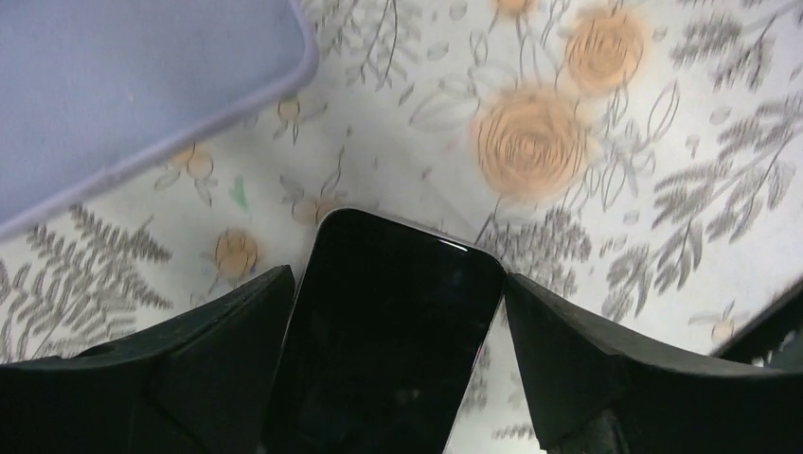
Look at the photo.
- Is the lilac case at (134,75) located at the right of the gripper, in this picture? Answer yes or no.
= No.
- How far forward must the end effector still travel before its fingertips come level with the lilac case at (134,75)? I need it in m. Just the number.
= 0.054
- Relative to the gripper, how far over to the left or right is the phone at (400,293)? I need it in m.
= right: 0.001
